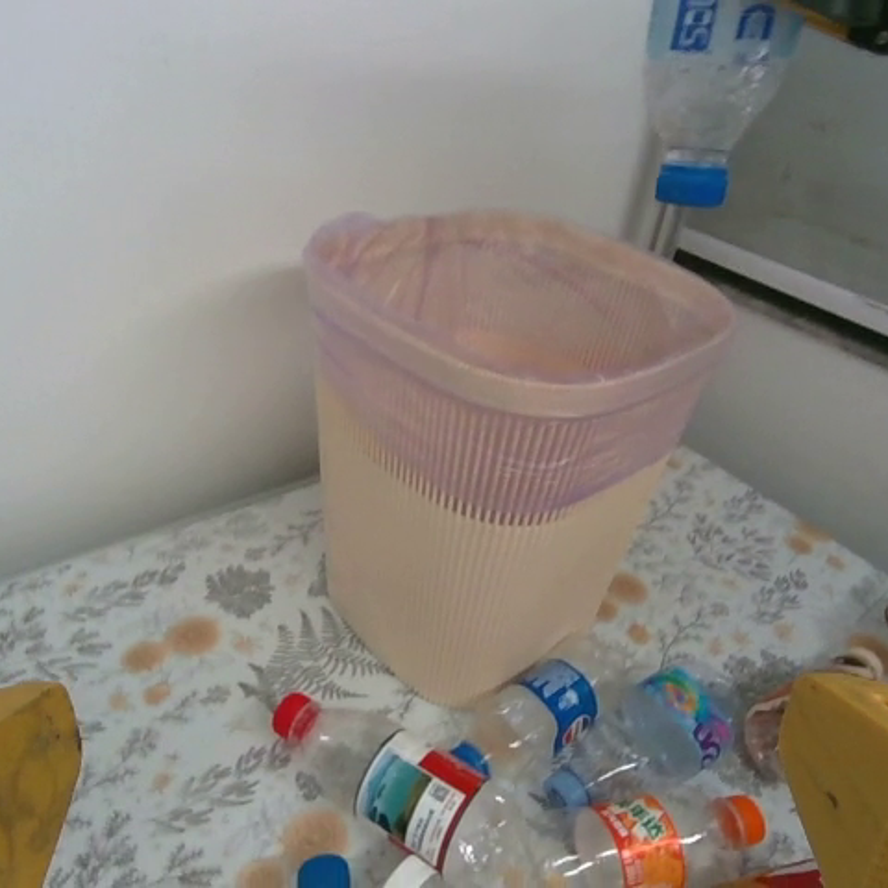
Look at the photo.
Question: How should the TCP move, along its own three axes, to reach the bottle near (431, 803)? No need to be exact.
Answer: right by 1 cm, down by 30 cm, forward by 23 cm

